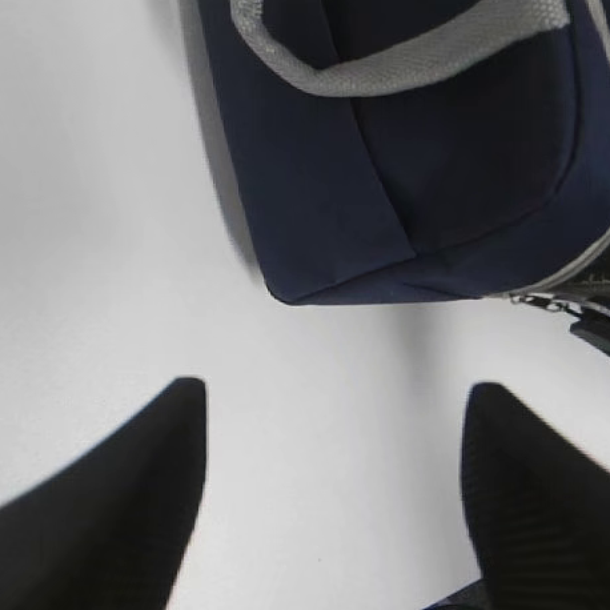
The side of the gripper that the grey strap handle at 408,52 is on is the right.
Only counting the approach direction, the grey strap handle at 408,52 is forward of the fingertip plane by 11.7 cm.
